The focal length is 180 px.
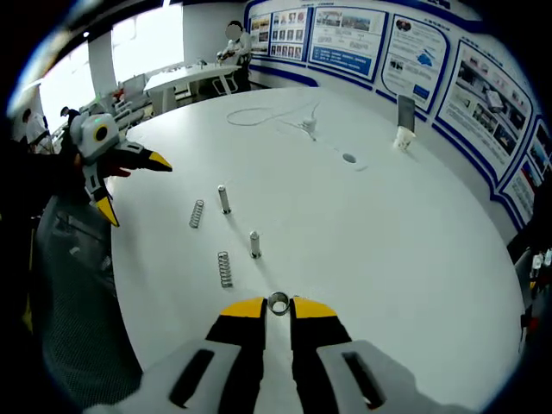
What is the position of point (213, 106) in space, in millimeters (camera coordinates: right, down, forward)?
(-275, -446, 631)

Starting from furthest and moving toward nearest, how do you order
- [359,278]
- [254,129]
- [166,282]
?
[254,129] > [359,278] > [166,282]

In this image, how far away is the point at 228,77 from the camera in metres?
1.793

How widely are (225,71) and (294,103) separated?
5.315ft

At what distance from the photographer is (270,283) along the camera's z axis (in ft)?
0.788

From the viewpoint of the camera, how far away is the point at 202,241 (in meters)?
0.270

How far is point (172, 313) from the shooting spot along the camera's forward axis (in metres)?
0.194

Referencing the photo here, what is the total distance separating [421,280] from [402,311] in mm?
81

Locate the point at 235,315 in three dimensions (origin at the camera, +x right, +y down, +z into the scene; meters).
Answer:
(-0.022, 0.050, 0.077)

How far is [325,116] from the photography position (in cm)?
61.7

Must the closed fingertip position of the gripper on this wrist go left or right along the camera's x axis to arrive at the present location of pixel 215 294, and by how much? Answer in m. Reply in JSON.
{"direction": "left", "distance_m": 0.092}

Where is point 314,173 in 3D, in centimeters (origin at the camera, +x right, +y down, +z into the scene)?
(7.8, -8.7, 39.1)

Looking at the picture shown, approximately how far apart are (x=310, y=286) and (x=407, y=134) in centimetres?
61.0

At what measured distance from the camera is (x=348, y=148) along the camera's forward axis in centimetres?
47.8

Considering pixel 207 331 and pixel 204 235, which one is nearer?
pixel 207 331

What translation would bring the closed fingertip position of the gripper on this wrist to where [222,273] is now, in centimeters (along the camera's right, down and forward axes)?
(-8.5, 2.6, 11.6)

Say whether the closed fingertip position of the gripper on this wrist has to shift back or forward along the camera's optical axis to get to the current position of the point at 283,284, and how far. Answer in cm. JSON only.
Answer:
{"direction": "forward", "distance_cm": 11.5}

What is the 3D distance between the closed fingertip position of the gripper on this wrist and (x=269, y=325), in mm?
116

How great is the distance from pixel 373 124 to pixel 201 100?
2503mm

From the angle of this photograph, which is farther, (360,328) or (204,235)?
(204,235)

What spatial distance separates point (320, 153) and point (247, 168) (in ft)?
0.640

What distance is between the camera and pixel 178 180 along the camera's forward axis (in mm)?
350

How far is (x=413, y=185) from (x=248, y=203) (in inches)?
17.95

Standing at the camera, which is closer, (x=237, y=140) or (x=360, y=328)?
(x=360, y=328)

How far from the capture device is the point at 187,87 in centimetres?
310.7

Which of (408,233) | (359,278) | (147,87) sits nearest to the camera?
(359,278)

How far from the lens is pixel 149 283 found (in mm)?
214
